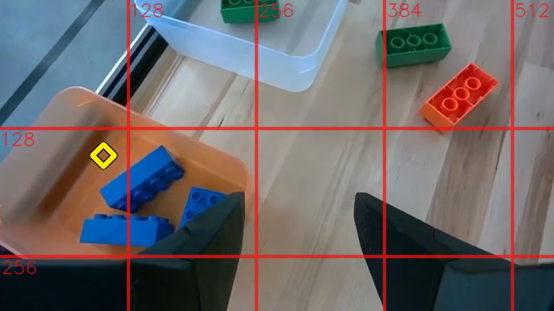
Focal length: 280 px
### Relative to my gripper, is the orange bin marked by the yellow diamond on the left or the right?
That's left.

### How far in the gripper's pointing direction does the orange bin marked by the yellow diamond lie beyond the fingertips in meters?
0.167 metres forward.

